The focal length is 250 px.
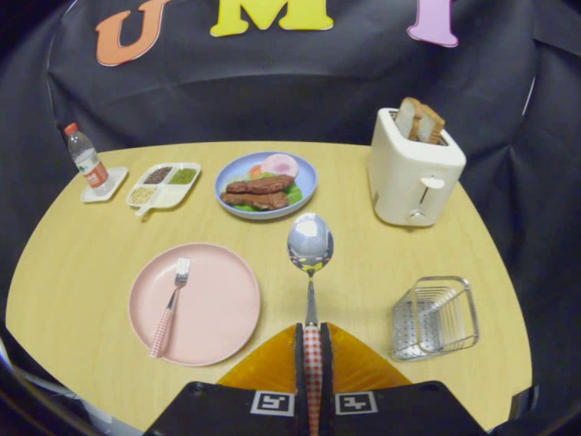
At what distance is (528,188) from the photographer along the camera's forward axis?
547mm

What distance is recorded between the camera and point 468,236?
0.399 meters

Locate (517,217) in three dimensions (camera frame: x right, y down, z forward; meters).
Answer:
(0.822, -0.006, 0.616)

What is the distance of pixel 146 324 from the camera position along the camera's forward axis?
0.941ft

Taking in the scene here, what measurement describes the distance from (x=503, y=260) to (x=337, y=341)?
3.268 feet

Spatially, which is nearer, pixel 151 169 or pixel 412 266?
pixel 412 266

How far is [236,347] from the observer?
0.267m

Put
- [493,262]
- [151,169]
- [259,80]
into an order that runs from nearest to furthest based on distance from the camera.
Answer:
[493,262], [151,169], [259,80]

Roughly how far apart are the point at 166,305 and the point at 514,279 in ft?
3.491

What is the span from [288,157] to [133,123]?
636 millimetres

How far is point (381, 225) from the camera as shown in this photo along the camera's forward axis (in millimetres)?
437

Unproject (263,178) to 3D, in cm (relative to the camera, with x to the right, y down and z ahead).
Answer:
(-5.5, -9.0, 48.8)

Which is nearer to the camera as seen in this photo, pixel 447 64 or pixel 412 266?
pixel 412 266

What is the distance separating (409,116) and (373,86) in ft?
1.089

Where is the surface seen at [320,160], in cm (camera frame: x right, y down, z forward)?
(7.2, -16.3, 59.8)

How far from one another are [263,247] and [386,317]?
0.231 meters

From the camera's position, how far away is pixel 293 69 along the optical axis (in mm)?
583

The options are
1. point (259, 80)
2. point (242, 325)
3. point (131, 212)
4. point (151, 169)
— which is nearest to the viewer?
point (242, 325)

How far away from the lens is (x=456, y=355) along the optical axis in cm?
23.3

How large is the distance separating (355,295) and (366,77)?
0.661m

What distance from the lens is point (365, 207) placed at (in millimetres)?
473

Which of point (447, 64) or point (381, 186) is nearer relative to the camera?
point (381, 186)

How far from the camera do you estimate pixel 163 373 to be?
23.8cm
